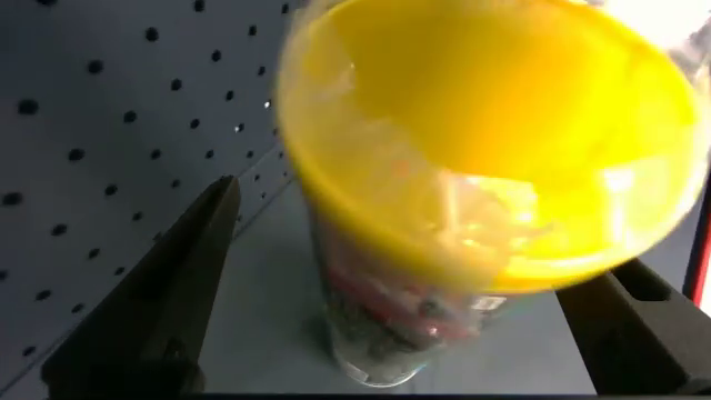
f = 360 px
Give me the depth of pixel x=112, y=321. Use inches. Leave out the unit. 2.8
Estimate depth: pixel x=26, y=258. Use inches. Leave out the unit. 5.9
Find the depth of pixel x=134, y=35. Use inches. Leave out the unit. 5.6
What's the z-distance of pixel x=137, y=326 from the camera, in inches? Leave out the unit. 2.8
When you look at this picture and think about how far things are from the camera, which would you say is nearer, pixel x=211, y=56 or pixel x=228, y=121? pixel x=211, y=56
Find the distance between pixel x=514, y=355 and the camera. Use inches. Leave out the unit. 9.2
